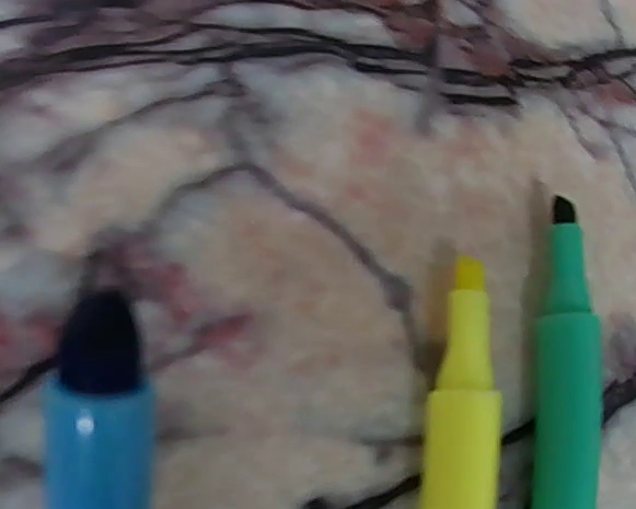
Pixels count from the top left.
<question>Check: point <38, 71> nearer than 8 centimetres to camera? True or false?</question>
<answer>false</answer>
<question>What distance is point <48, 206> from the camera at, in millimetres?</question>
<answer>roughly 135 millimetres</answer>
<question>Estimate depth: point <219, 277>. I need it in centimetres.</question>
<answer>roughly 14.1 centimetres</answer>
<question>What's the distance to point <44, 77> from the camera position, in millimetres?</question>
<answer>roughly 141 millimetres</answer>
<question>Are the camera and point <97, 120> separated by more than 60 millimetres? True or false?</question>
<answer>true</answer>
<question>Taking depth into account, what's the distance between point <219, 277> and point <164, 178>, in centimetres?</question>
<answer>roughly 2.2 centimetres</answer>
